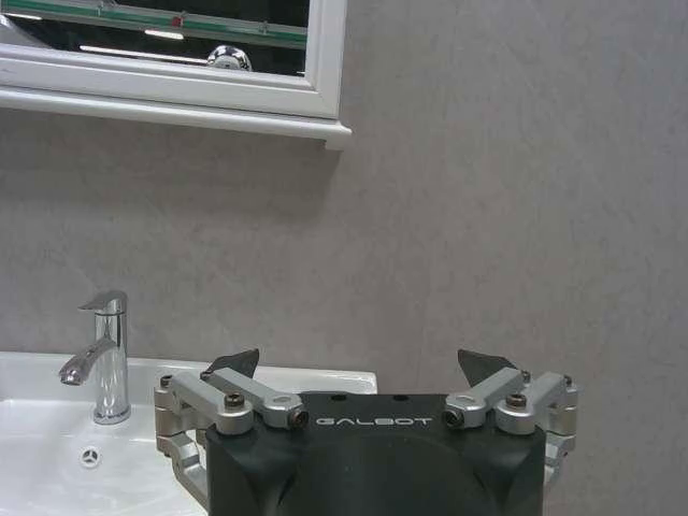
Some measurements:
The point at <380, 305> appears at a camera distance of 69.2 cm.
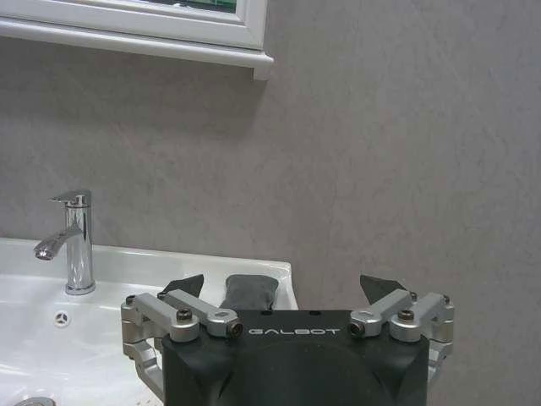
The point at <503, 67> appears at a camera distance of 64.7 cm.
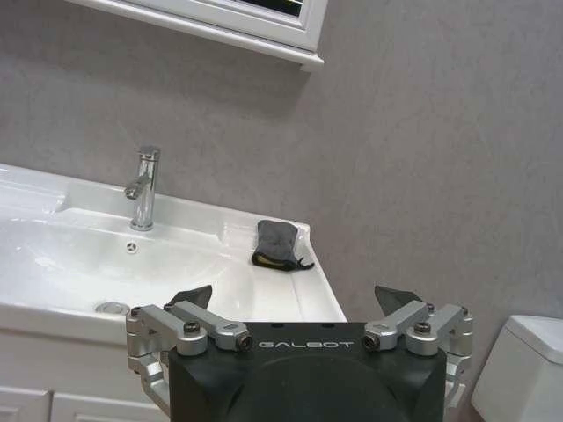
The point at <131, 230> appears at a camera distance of 75.4 cm.
